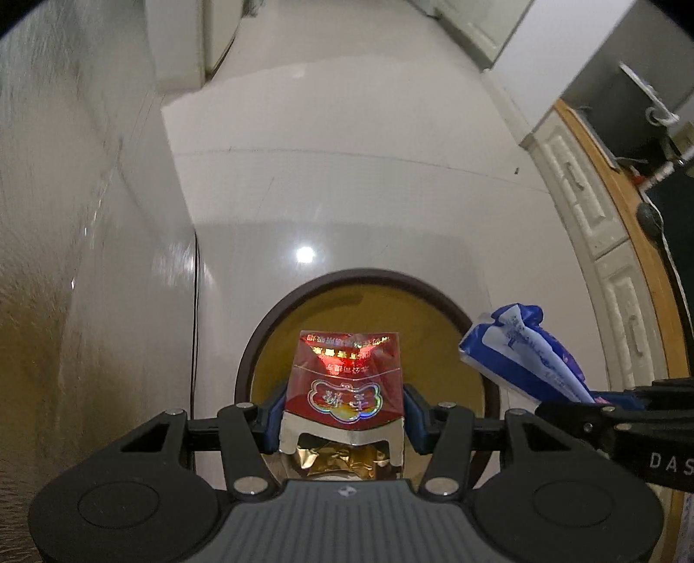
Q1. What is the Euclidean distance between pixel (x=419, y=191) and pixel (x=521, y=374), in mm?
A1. about 628 millimeters

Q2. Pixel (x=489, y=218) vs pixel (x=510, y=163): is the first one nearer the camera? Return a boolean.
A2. true

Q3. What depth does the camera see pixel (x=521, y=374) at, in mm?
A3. about 167 millimeters

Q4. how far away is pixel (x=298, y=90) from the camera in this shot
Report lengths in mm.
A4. about 755 millimeters

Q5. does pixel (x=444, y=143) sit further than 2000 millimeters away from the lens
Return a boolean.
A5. false

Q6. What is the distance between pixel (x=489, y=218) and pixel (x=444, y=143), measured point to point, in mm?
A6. about 266 millimeters

